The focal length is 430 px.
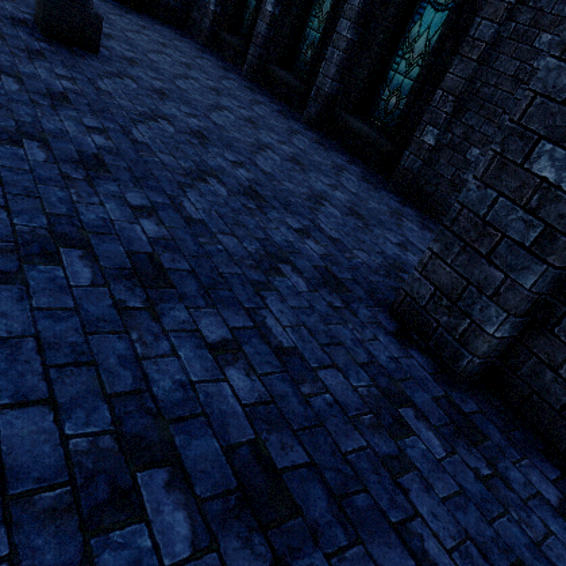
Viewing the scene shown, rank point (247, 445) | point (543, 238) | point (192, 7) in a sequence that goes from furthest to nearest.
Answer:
point (192, 7) > point (543, 238) > point (247, 445)

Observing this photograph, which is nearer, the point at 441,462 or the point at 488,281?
the point at 441,462

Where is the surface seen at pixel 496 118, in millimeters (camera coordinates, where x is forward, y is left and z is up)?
(6234, -3015, 2278)

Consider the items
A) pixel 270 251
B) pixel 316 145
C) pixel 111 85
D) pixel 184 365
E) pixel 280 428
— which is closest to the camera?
pixel 280 428

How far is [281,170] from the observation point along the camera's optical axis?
224 inches

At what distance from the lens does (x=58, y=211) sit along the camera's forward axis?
2.84 meters

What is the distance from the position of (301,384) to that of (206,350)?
541mm

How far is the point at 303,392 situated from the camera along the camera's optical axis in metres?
2.24

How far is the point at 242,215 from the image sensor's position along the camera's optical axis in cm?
396

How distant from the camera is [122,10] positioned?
12.3m

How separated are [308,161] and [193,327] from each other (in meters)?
4.92

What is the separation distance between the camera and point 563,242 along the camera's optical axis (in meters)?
2.47

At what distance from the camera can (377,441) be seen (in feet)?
6.99

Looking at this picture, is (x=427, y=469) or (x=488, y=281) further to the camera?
(x=488, y=281)

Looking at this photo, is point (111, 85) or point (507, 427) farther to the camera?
point (111, 85)

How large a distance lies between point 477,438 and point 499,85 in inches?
219

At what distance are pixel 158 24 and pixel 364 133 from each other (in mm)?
7986

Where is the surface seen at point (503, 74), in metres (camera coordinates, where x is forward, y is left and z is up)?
(6.20, -3.06, 2.83)

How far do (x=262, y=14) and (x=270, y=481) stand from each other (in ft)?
38.1

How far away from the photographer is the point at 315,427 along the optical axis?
80.7 inches

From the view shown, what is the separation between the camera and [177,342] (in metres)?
2.21

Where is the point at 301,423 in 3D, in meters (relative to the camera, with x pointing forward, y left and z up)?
(2.04, -0.10, -0.69)

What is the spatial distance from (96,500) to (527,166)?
285cm
